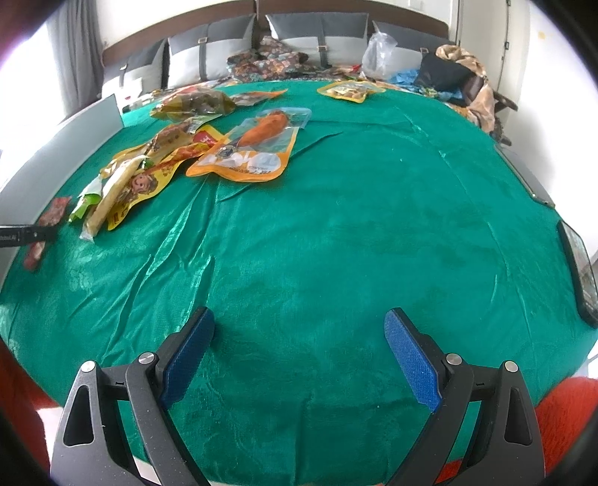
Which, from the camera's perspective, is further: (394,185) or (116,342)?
(394,185)

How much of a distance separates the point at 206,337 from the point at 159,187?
164mm

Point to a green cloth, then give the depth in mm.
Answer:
[336,232], 152 mm

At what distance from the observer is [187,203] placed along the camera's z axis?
0.175m

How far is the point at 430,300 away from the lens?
117 mm

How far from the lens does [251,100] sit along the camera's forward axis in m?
0.329

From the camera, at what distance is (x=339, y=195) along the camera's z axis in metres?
0.176

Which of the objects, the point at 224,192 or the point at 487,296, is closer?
the point at 487,296

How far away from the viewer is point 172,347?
74 mm

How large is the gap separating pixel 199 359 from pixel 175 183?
0.562 ft

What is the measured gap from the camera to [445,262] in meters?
0.134

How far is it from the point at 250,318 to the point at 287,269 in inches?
1.43

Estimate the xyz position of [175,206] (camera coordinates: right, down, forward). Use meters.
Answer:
(-0.103, -0.033, 0.174)

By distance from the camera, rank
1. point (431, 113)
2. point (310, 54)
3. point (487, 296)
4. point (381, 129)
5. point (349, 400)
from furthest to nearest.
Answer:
point (310, 54)
point (431, 113)
point (381, 129)
point (487, 296)
point (349, 400)

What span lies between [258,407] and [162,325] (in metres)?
0.070

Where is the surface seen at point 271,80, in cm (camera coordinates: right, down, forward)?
(-11.1, -73.5, 82.3)

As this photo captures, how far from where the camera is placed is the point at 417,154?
8.93 inches

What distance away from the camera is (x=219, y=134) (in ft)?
0.795
